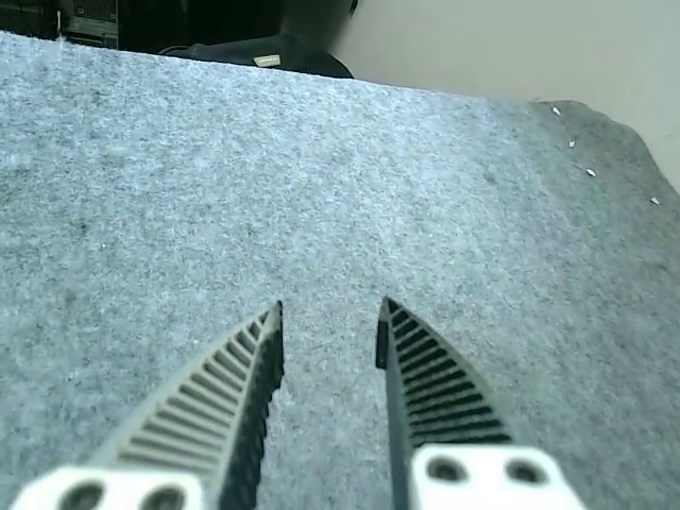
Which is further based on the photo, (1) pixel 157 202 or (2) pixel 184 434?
(1) pixel 157 202

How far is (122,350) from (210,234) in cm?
6.7

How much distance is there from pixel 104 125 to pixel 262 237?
10.1 centimetres

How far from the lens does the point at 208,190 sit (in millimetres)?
249

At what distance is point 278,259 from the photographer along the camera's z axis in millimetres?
240

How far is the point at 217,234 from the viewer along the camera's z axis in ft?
0.780

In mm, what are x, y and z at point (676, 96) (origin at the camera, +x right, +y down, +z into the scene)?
(329, -150, 458)

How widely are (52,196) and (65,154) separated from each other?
2.5cm

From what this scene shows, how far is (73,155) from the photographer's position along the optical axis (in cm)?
23.6

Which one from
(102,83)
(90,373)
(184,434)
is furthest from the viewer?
(102,83)

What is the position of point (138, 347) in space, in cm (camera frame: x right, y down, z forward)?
(-8.0, 3.9, 20.1)

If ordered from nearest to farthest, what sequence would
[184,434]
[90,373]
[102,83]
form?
1. [184,434]
2. [90,373]
3. [102,83]

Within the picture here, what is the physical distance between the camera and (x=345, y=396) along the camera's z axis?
0.215 m

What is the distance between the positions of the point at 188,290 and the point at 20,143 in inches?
4.33

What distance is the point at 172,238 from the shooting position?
0.229 m

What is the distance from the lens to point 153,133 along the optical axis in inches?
10.14

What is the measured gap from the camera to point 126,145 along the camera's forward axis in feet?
0.817

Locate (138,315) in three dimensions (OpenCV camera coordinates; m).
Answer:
(-0.083, 0.026, 0.206)

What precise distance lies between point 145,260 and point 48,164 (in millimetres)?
69

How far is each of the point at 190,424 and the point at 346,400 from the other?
0.134 metres

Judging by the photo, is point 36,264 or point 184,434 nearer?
point 184,434

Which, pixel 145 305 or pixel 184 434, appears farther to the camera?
pixel 145 305

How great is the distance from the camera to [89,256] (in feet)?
0.701
